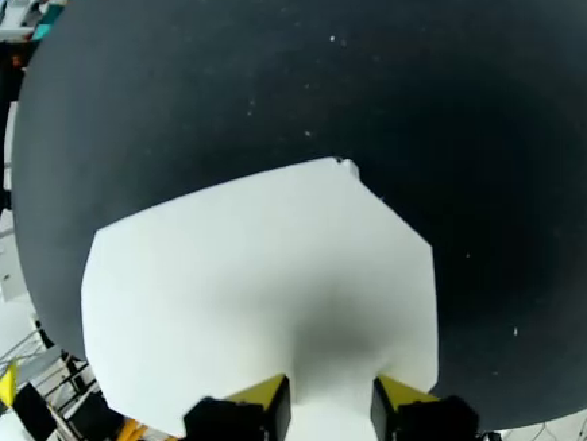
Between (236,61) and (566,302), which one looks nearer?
(566,302)

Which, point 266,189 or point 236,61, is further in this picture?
point 236,61

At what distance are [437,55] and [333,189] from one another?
0.108 metres

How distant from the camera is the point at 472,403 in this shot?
0.143 m

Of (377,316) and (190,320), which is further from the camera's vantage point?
(190,320)

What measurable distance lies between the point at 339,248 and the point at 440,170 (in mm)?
76

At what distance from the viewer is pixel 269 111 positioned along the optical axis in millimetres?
173

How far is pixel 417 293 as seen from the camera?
0.363ft

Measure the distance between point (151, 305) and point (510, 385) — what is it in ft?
0.832

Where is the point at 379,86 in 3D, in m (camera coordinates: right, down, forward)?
(0.047, -0.080, 0.147)

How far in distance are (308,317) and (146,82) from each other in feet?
0.788

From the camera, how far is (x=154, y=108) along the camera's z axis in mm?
209

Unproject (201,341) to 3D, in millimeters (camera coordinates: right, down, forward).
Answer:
(-52, 64, 139)

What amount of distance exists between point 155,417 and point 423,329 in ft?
0.605

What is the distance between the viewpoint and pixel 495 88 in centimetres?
12.1

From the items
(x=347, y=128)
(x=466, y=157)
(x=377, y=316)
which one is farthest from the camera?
(x=347, y=128)

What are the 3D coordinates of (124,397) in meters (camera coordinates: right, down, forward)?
(-0.136, 0.126, 0.158)

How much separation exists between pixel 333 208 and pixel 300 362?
2.85 inches

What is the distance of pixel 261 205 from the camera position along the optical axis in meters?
0.135

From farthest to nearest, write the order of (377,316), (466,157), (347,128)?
(347,128) → (466,157) → (377,316)

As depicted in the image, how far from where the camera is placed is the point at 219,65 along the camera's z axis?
182 mm

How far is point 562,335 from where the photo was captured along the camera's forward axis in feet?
0.377

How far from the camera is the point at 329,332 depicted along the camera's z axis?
11.7 centimetres
